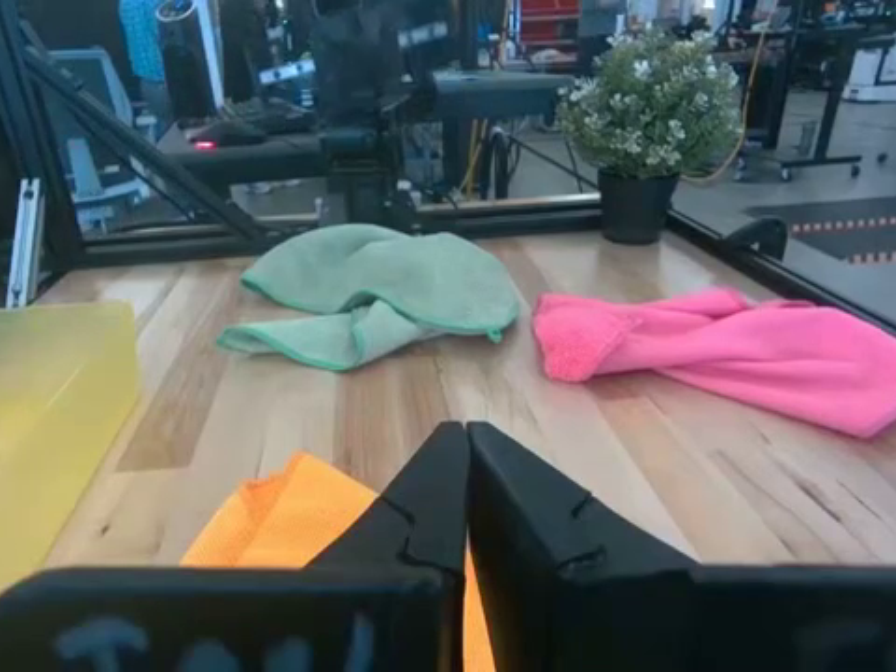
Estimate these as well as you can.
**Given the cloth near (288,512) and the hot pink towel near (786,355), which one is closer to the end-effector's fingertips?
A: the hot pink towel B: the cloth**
B

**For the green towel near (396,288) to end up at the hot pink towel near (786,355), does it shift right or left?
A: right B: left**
A

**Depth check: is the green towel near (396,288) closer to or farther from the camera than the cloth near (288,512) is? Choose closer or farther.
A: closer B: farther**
B

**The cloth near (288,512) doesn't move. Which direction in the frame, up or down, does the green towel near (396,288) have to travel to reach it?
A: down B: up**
A

